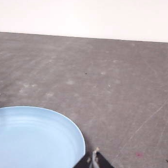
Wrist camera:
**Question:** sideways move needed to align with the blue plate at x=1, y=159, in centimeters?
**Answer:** 11.8 cm left

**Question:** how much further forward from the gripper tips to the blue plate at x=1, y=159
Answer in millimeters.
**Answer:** ~129 mm

